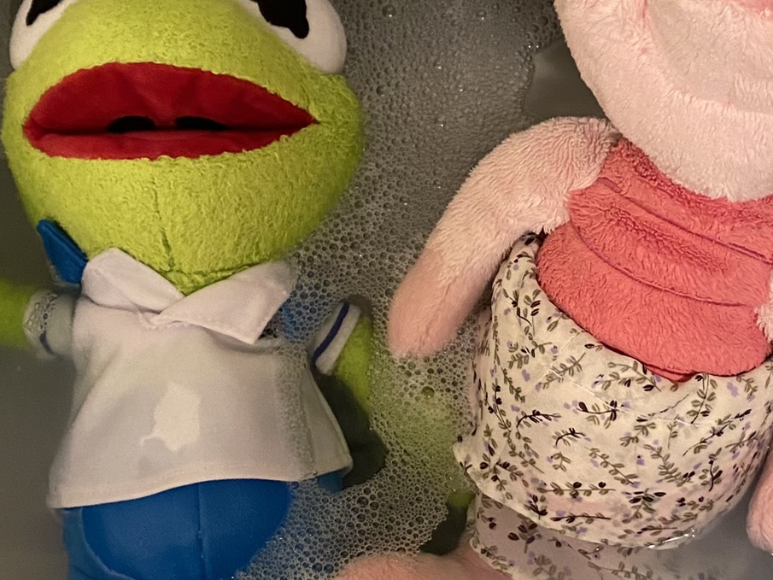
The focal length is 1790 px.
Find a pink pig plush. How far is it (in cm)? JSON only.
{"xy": [706, 193], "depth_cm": 53.6}
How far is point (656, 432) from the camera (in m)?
0.575
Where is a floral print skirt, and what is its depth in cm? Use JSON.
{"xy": [600, 452], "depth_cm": 58.4}
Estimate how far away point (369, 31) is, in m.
0.747
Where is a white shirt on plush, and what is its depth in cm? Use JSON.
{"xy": [184, 383], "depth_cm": 63.3}
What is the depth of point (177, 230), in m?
0.629
